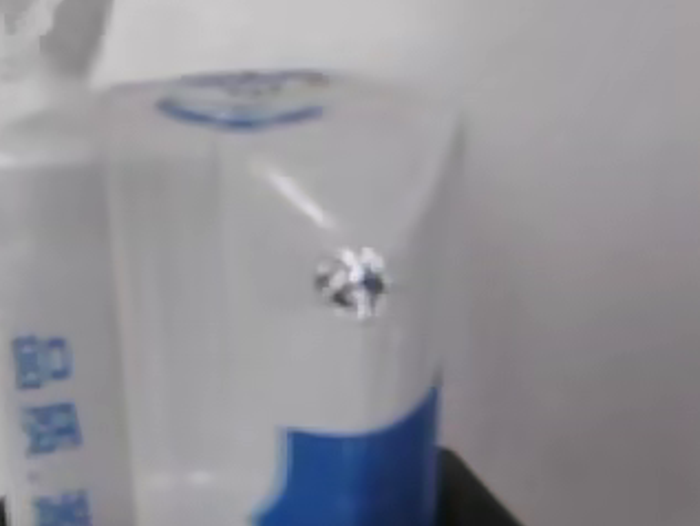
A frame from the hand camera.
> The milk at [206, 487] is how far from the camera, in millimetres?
Estimated at 86mm.
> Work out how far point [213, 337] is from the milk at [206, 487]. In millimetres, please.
My estimate is 13mm.
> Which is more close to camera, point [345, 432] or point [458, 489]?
Point [345, 432] is nearer the lens.
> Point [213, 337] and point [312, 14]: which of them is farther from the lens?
The farther one is point [312, 14].
